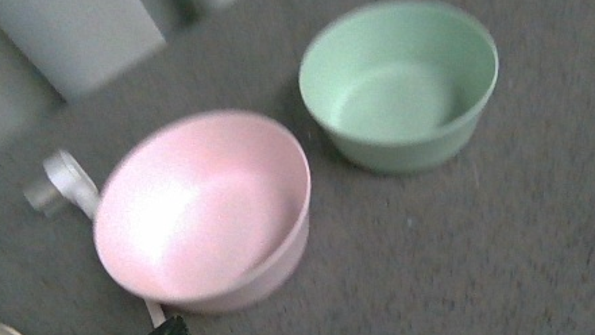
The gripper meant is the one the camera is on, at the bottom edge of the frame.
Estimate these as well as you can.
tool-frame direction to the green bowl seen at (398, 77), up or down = Down.
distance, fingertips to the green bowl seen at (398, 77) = 299 mm.
